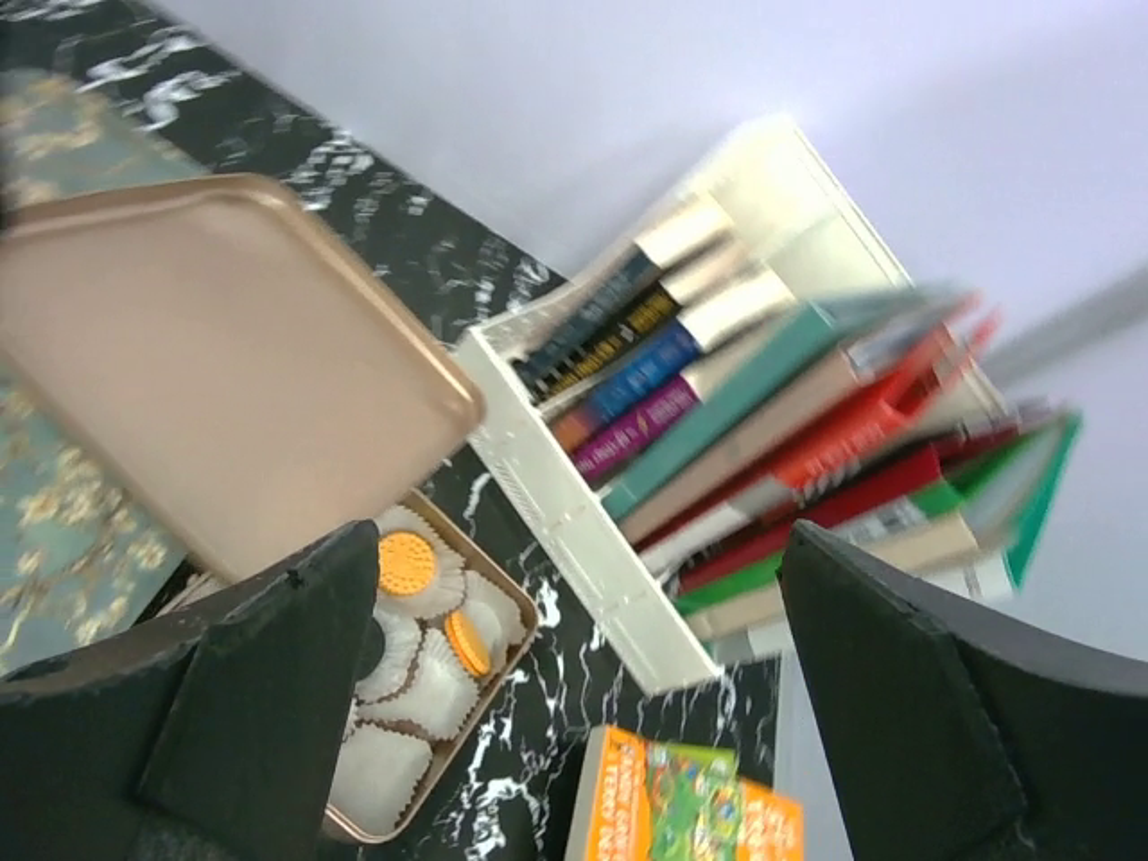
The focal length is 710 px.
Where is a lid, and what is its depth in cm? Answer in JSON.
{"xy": [217, 348], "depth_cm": 31.1}
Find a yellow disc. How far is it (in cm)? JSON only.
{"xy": [404, 551], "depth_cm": 51.1}
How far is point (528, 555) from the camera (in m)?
0.58
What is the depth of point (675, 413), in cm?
48.8
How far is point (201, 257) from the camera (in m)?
0.33
